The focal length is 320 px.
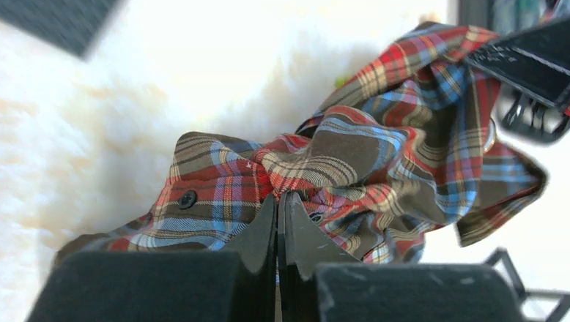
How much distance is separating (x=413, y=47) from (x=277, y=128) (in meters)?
0.172

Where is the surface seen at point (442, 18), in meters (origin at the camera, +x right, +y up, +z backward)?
(0.259, 0.234, -0.514)

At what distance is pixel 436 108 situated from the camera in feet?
0.929

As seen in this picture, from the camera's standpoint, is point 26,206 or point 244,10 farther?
point 244,10

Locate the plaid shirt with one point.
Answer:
(407,151)

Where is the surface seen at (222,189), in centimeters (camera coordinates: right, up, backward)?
(-3.9, -1.8, -19.5)

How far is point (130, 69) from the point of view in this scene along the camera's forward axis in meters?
0.327

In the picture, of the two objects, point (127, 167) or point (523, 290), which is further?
point (523, 290)

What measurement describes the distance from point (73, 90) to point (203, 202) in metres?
0.210

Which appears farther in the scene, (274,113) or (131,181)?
(274,113)

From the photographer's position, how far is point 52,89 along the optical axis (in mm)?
298

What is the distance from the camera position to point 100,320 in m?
0.029

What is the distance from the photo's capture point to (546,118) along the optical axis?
0.540 meters

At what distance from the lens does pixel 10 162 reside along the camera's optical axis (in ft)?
0.915

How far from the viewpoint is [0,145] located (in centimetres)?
27.8

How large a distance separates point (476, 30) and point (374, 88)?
96 mm

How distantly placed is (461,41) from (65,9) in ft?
1.210

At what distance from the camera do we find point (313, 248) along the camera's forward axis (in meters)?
0.083
